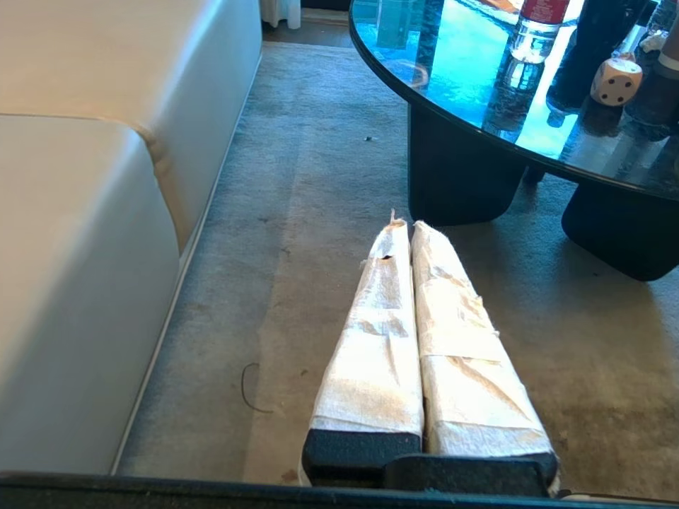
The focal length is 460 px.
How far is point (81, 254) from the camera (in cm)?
42.1
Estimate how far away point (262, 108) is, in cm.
135.2
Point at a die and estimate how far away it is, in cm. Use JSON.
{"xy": [617, 78], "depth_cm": 60.9}
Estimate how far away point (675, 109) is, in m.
0.655
